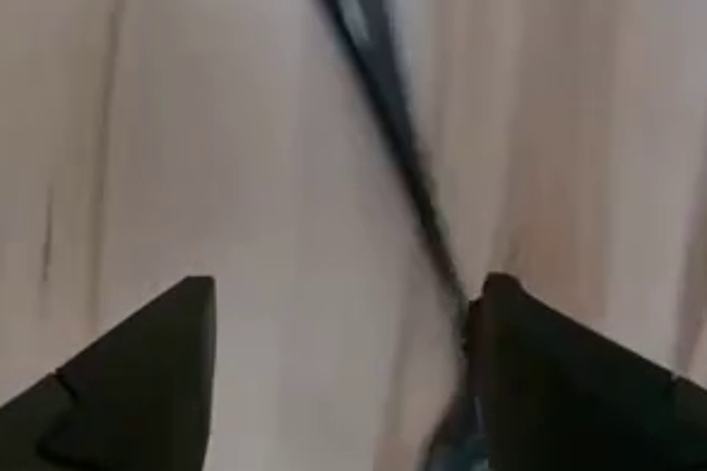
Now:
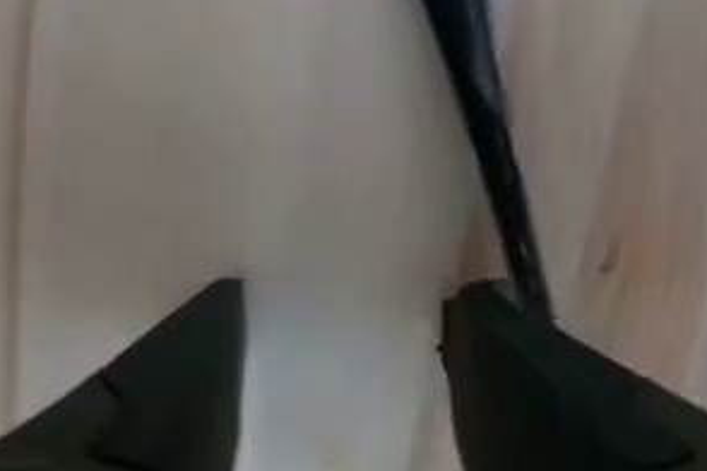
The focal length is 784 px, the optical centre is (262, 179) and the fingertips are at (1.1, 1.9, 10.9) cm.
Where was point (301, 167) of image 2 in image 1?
[293, 201]
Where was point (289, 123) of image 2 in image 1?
[282, 173]
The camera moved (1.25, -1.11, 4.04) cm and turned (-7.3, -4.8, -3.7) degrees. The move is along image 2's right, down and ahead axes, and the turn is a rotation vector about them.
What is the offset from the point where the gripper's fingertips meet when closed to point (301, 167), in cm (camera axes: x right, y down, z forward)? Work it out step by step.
Same point in image 1: (293, 201)
Lens distortion: small
Corrected for the turn = (293, 201) rotated by (7.3, 4.8, 3.7) degrees = (361, 105)
Parallax in y = 105 - 167 = -62 px
Pixels from centre = 105 - 179 = -74 px
Depth = (focal length × move down - pixels from centre × move ahead) / parallax = (784 × (-1.11) - (-74) × 4.04) / (-62) = (-870.24 - (-298.96)) / (-62) = -571.28 / (-62) = 9.2 cm
Right of the camera = (x - centre x) × depth / focal length = (301 - 262) × 9.2 / 784 = 0.5 cm
Down from the camera = (y - centre y) × depth / focal length = (167 - 179) × 9.2 / 784 = -0.1 cm
Offset = (right, down, depth) - fingertips = (0.5, -0.1, 9.2) - (1.1, 1.9, 10.9) = (-0.6, -2.0, -1.7) cm
Between the fingers? no
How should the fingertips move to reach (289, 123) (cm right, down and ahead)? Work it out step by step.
Same point in image 1: (282, 173)
Lens distortion: small
Corrected for the turn = (282, 173) rotated by (7.3, 4.8, 3.7) degrees = (352, 76)
Parallax in x = 352 - 289 = 63 px
Pixels from centre = 352 - 262 = 90 px
Depth = (focal length × move right - pixels from centre × move ahead) / parallax = (784 × 1.25 - 90 × 4.04) / 63 = (980 - 363.6) / 63 = 616.4 / 63 = 9.8 cm
Right of the camera = (x - centre x) × depth / focal length = (289 - 262) × 9.8 / 784 = 0.3 cm
Down from the camera = (y - centre y) × depth / focal length = (123 - 179) × 9.8 / 784 = -0.7 cm
Offset = (right, down, depth) - fingertips = (0.3, -0.7, 9.8) - (1.1, 1.9, 10.9) = (-0.8, -2.6, -1.1) cm
Between the fingers? no
